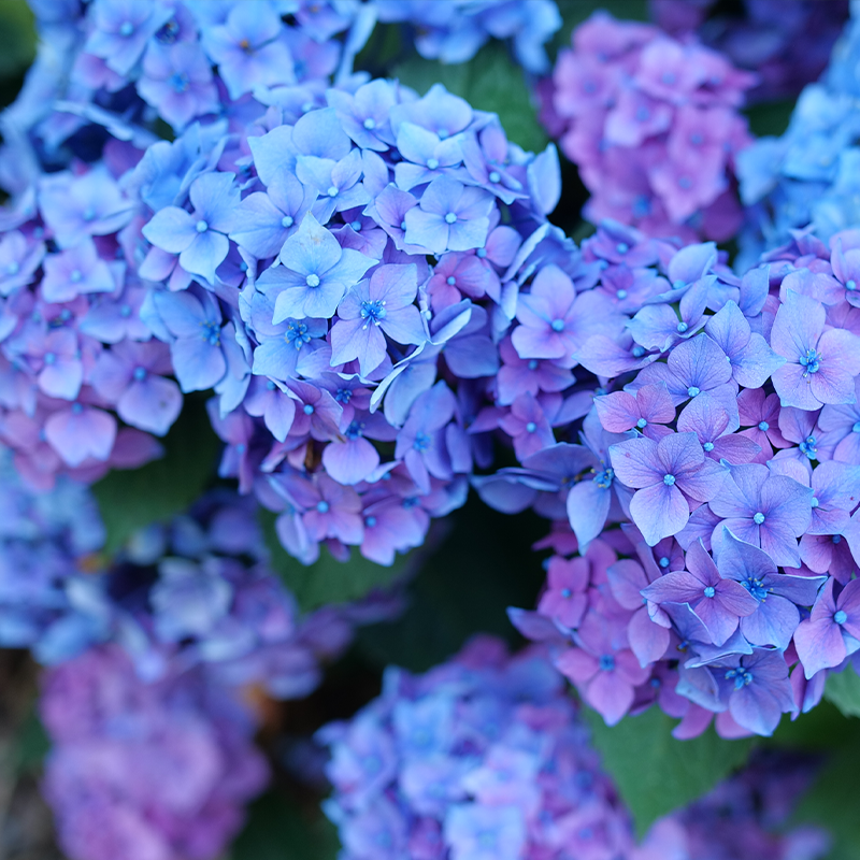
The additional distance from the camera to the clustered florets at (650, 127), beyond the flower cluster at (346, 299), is 12.7 cm.
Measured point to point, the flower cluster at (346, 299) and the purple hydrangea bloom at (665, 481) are 12.4 cm apart.
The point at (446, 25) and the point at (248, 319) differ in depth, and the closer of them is the point at (248, 319).
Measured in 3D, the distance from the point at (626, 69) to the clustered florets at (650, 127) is 4.1 cm.
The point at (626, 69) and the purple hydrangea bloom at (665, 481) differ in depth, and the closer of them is the purple hydrangea bloom at (665, 481).
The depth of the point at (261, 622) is 66.4 cm.
